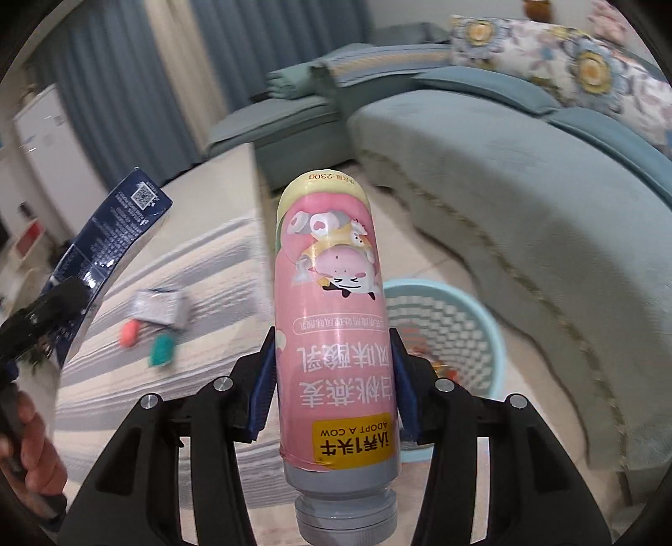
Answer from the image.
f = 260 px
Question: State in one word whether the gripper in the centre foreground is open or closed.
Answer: Closed

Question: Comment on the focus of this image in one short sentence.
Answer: The bottle in the foreground is fairly sharp, while the room behind it is blurry.

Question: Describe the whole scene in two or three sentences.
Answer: A gripper holds an upside-down pink bottle with a cartoon cow on its label in a living room. Behind it are a table with a striped cloth, a light blue basket on the tiled floor and a long sofa with a blue-grey cover and cushions. On the left, part of a hand and another gripper holding a dark blue package can be seen.

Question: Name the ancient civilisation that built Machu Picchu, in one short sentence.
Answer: Machu Picchu was built by the Inca.

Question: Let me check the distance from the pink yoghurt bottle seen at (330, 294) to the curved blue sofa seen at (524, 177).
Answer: 0.525 meters.

